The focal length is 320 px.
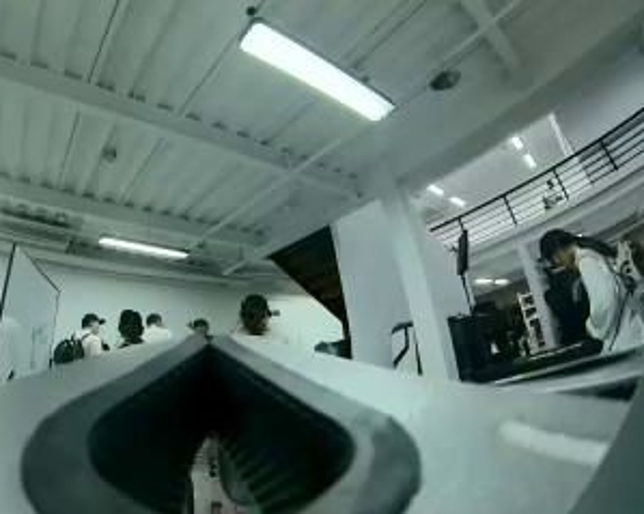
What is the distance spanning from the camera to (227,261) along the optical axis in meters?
4.731

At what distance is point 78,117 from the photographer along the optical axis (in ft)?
5.685

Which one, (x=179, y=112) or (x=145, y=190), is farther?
(x=145, y=190)

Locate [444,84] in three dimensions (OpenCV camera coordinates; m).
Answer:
(0.805, -0.987, 1.863)

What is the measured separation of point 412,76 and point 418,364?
8.336 ft

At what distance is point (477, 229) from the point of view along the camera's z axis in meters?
7.459

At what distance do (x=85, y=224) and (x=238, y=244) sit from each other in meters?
1.976

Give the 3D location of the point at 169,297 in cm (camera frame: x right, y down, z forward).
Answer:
(-218.5, 68.8, 451.4)

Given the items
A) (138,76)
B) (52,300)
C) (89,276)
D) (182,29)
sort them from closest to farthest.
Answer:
1. (182,29)
2. (138,76)
3. (52,300)
4. (89,276)

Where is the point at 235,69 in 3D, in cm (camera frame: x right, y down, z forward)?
(-48.8, -117.8, 177.8)

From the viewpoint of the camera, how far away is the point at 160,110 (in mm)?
1878

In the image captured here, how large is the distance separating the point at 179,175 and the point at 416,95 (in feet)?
7.153

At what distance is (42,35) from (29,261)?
1.360 meters

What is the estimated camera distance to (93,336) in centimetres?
276.3

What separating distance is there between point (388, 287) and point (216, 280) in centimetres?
251.9

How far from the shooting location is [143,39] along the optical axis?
1363 millimetres

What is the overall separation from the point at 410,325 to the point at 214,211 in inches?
95.09

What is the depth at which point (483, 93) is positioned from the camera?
99.85 inches

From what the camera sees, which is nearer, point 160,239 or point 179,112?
point 179,112

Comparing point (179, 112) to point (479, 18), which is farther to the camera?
point (179, 112)

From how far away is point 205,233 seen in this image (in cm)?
371.0

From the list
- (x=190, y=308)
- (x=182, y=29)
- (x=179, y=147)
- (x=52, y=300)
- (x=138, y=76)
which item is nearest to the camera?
(x=182, y=29)

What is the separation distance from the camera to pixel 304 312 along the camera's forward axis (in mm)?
5658
